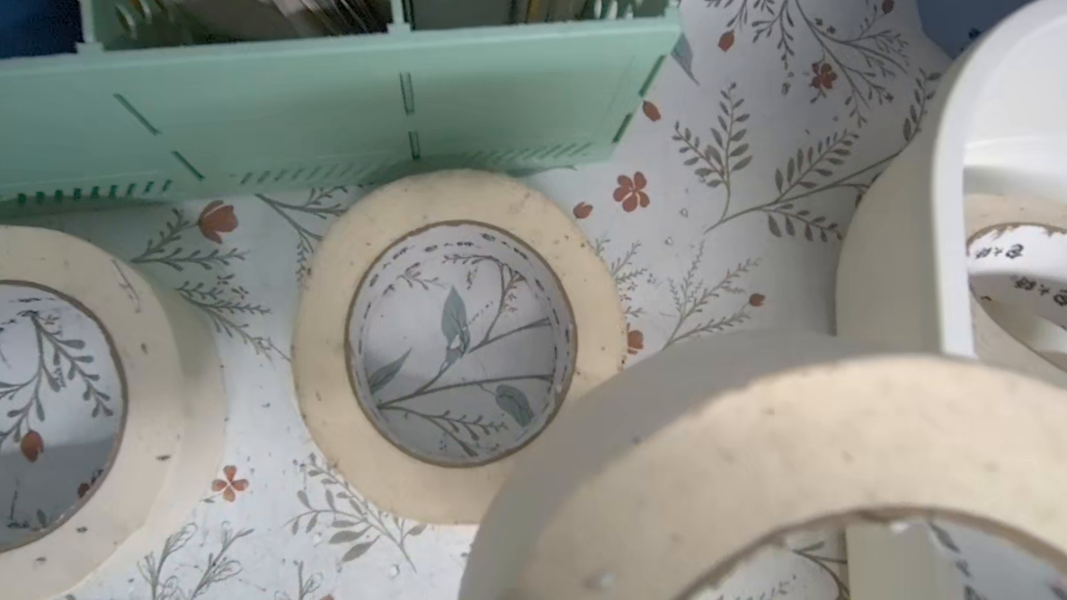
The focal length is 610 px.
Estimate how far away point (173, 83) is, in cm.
16.6
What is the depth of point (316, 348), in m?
0.203
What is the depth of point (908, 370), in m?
0.072
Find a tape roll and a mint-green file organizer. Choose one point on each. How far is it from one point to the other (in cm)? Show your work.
Tape roll: at (457, 327), depth ~ 24.4 cm
Mint-green file organizer: at (140, 117), depth ~ 18.1 cm
Gap in the image plane ~ 10.8 cm
Depth gap = 24.4 - 18.1 = 6.3 cm
Straight-line distance = sqrt(gap in the image plane**2 + depth gap**2) = sqrt(10.8**2 + 6.3**2) = 12.5 cm
